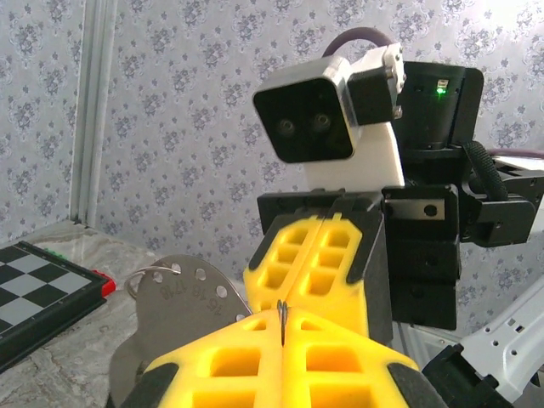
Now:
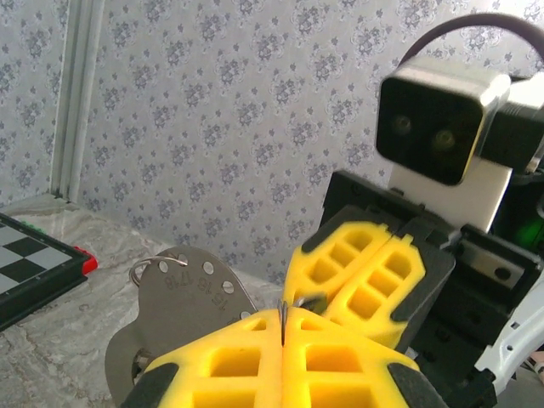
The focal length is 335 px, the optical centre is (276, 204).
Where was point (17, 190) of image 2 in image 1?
[39, 219]
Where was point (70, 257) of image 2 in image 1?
[89, 281]
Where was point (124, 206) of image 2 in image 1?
[139, 228]
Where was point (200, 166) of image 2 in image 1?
[209, 186]
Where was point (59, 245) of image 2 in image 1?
[79, 269]
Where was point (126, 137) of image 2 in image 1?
[138, 162]
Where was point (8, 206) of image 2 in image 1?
[31, 235]
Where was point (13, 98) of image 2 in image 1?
[33, 133]
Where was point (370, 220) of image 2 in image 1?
moved
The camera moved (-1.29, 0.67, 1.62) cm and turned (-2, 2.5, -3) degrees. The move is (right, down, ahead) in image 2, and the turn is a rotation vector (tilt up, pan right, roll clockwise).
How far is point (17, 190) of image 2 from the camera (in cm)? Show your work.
Same point in image 1: (39, 219)
Lens distortion: small
With the camera's turn undone = (39, 219) rotated by (2, -2.5, 3) degrees = (16, 194)
Parallax in y = 194 - 190 = 4 px, too small to triangulate
Estimated depth ≈ 66.7 cm
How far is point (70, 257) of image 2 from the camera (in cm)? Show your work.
Same point in image 1: (89, 281)
Lens distortion: small
With the camera's turn undone = (89, 281) rotated by (2, -2.5, 3) degrees = (67, 260)
Parallax in x = 67 - 70 = -3 px, too small to triangulate
Estimated depth ≈ 48.4 cm
